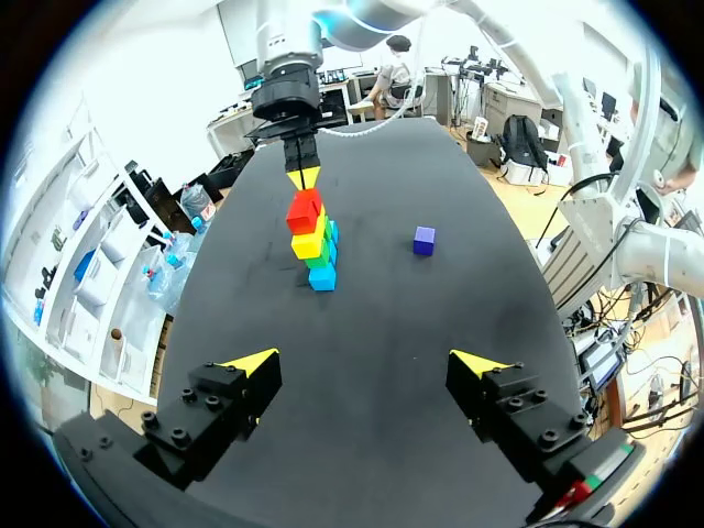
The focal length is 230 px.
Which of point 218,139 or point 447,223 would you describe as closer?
point 447,223

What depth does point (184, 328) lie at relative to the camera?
0.332 meters

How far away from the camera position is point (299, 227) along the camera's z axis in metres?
0.276

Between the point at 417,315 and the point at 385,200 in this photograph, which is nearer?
the point at 417,315

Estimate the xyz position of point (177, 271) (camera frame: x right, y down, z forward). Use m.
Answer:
(-0.984, 0.012, 0.946)

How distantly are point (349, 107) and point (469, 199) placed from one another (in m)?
2.236

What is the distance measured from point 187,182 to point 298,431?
2.291 meters

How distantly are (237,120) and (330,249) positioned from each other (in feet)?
11.278

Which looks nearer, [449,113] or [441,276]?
[441,276]

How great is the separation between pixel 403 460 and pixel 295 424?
13.7 cm

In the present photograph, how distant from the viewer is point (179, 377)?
27.4 centimetres

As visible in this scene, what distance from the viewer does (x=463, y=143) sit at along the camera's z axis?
202.8 centimetres

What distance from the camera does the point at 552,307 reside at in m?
0.261

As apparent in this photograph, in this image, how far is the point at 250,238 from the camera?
441 mm

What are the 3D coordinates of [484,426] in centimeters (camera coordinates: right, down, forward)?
(4.5, 5.8, 6.1)

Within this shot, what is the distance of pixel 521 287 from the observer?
0.292 meters

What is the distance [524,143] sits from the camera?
132.9 cm
